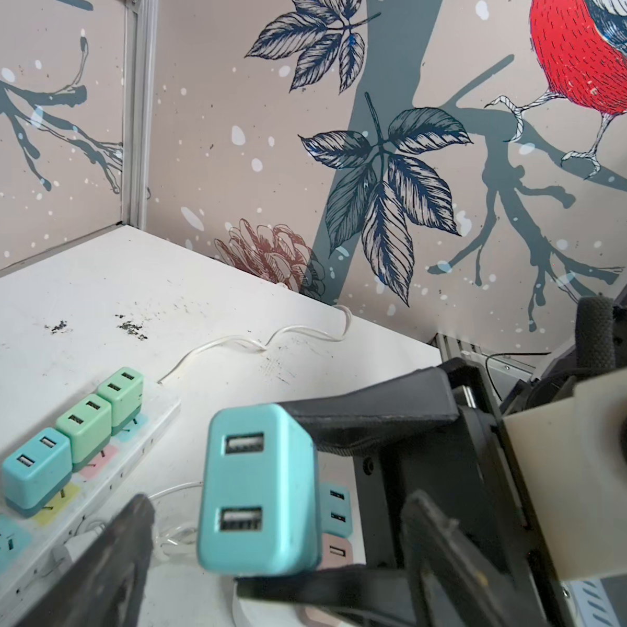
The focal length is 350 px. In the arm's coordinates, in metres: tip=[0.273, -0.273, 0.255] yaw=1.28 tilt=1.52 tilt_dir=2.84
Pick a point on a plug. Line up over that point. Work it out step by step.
Plug: pixel (257, 488)
Where the gripper would land: (273, 509)
Gap right in the picture ≈ -0.005 m
Gap up in the picture ≈ 0.004 m
Picture right, in the arm's axes = (cos(yaw), sin(yaw)) = (cos(1.28), sin(1.28)) = (0.287, 0.958)
Picture up, in the arm's axes = (-sin(yaw), cos(yaw)) = (-0.958, 0.287)
Move = gap right · picture right + gap up · picture up = -0.005 · (0.287, 0.958) + 0.004 · (-0.958, 0.287) = (-0.005, -0.004) m
Goal = tip + move = (0.273, -0.273) + (-0.005, -0.004) = (0.268, -0.277) m
Length of the move = √((-0.005)² + (-0.004)²) = 0.006 m
Lined up before moving (within 0.02 m)? 0.006 < 0.02, so yes
